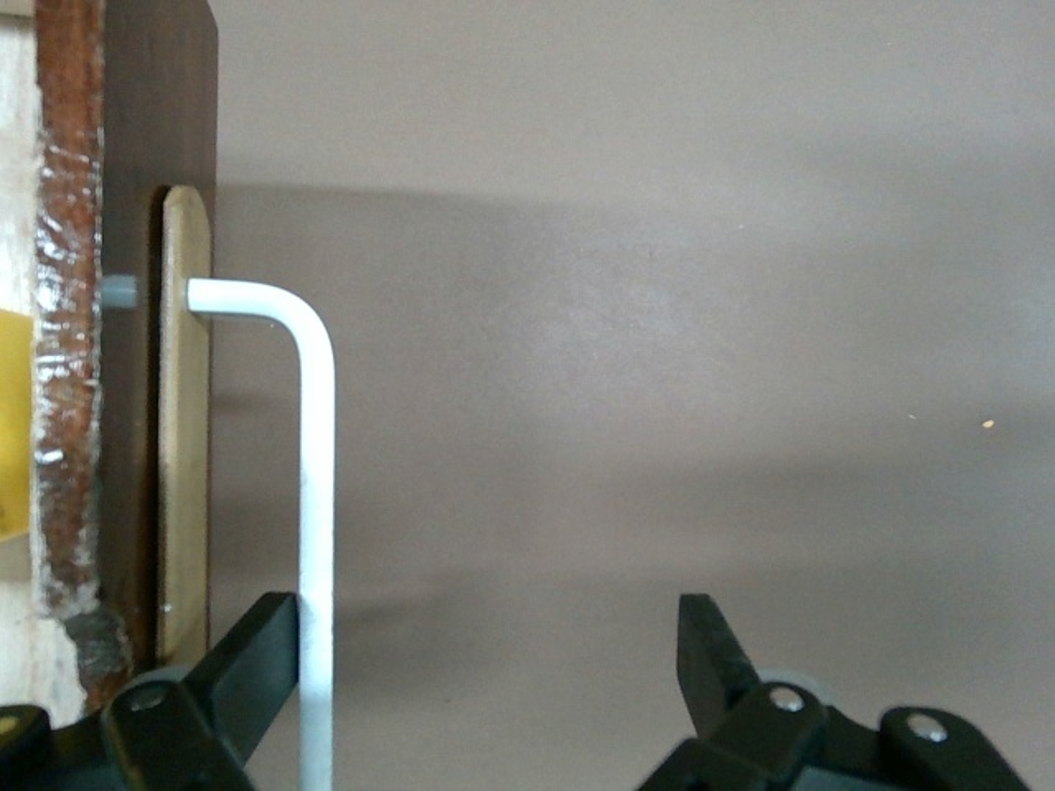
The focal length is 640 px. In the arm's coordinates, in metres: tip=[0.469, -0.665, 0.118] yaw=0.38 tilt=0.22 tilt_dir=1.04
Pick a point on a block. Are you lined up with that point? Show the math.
Block: pixel (14, 427)
Going straight down, the gripper lands at: (462, 557)
Gap right in the image ~ -0.103 m
Gap up in the image ~ 0.057 m
Image right, in the arm's axes = (cos(yaw), sin(yaw)) = (cos(0.38), sin(0.38)) = (0.929, 0.371)
Image up, in the arm's axes = (-sin(yaw), cos(yaw)) = (-0.371, 0.929)
Move = gap right * image right + gap up * image up = -0.103 * (0.929, 0.371) + 0.057 * (-0.371, 0.929) = (-0.117, 0.015) m
New position = tip + move = (0.469, -0.665) + (-0.117, 0.015) = (0.352, -0.650) m
Distance to move = sqrt((-0.117)**2 + 0.015**2) = 0.118 m
Lined up (within 0.02 m)? 0.118 >= 0.02, so no
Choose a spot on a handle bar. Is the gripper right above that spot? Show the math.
Handle bar: pixel (315, 493)
Going straight down, the gripper lands at: (462, 557)
Gap right in the image ~ -0.039 m
Gap up in the image ~ 0.042 m
Image right, in the arm's axes = (cos(yaw), sin(yaw)) = (cos(0.38), sin(0.38)) = (0.929, 0.371)
Image up, in the arm's axes = (-sin(yaw), cos(yaw)) = (-0.371, 0.929)
Move = gap right * image right + gap up * image up = -0.039 * (0.929, 0.371) + 0.042 * (-0.371, 0.929) = (-0.052, 0.025) m
New position = tip + move = (0.469, -0.665) + (-0.052, 0.025) = (0.417, -0.640) m
Distance to move = sqrt((-0.052)**2 + 0.025**2) = 0.058 m
Lined up (within 0.02 m)? 0.058 >= 0.02, so no
